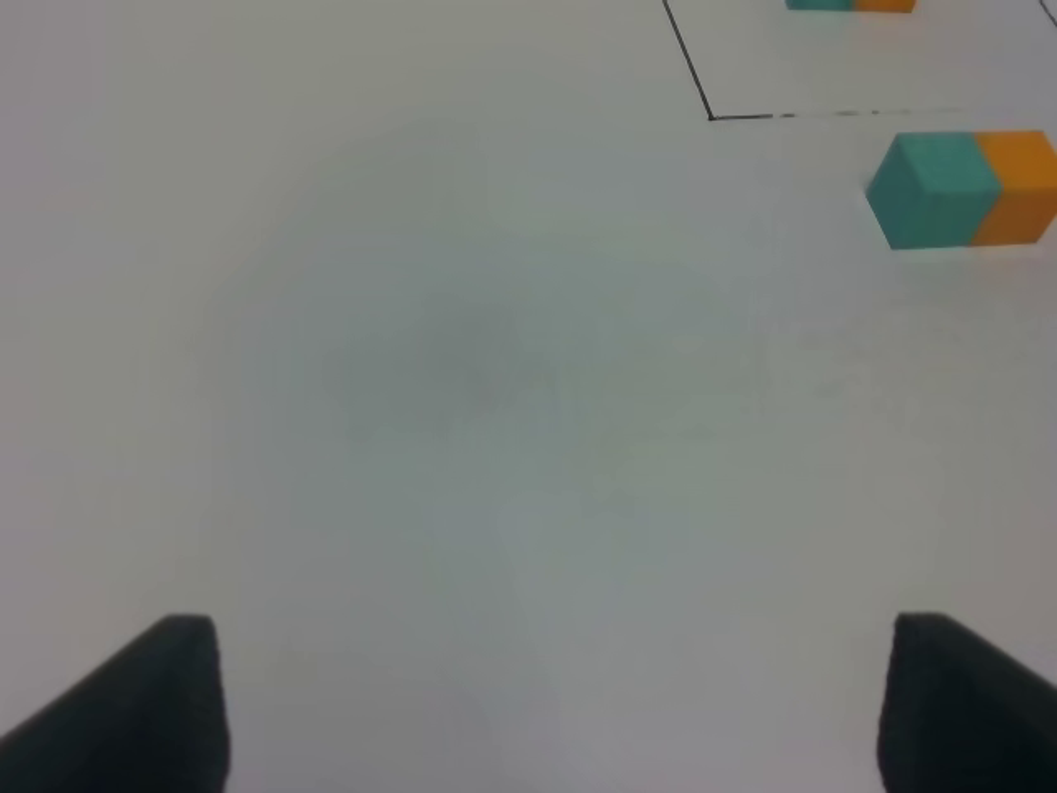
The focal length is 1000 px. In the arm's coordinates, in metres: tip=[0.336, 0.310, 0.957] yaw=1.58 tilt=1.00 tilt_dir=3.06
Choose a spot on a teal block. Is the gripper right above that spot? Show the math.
Teal block: at (929, 189)
Spot straight below the gripper: below the image
Error right in the image ≈ 0.208 m
Error up in the image ≈ 0.296 m
Image right, in the arm's axes = (cos(yaw), sin(yaw)) = (cos(1.58), sin(1.58)) = (-0.009, 1.000)
Image up, in the arm's axes = (-sin(yaw), cos(yaw)) = (-1.000, -0.009)
Move = error right × image right + error up × image up = 0.208 × (-0.009, 1.000) + 0.296 × (-1.000, -0.009) = (-0.298, 0.205) m
Target = tip + move = (0.336, 0.310) + (-0.298, 0.205) = (0.038, 0.515) m
Distance to move = √((-0.298)² + 0.205²) = 0.362 m
Lined up (within 0.02 m)? 0.362 ≥ 0.02, so no
